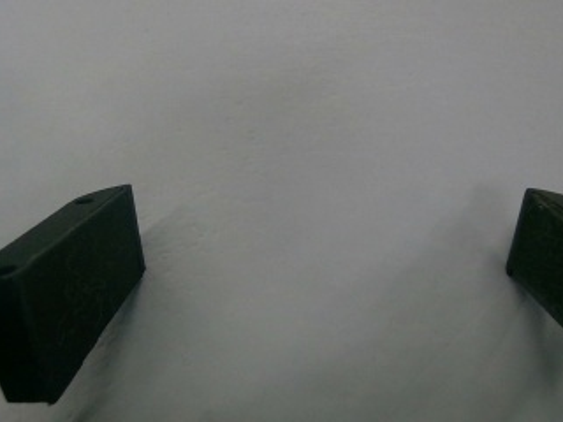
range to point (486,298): 4 inches
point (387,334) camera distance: 4 inches
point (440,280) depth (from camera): 4 inches
